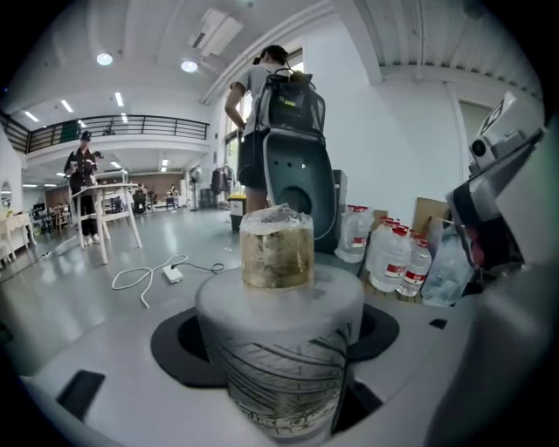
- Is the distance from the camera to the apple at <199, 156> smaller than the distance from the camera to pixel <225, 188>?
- I can't answer that: there isn't an apple in the photo.
- Can you measure pixel <348, 244> to pixel <182, 168>, in metres?
- ~9.49 m
- At which pixel can you see a bottle, and how far away, in metres?
- <389, 262>, 0.77 m
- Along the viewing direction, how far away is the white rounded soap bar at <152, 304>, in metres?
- I can't find the white rounded soap bar in this picture.
